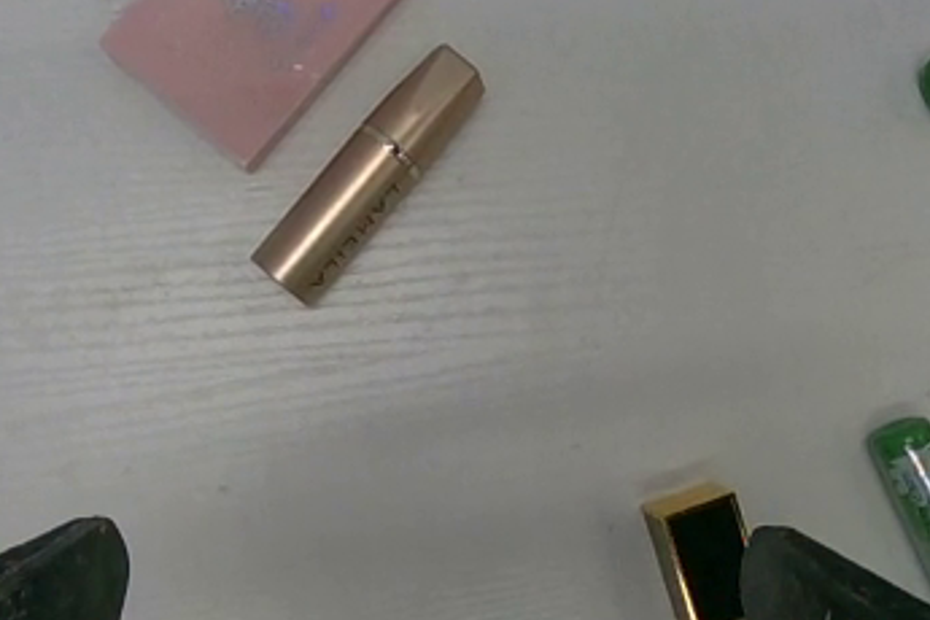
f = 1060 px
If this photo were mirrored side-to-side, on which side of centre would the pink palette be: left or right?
Right.

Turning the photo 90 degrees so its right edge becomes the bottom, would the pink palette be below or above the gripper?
Above.

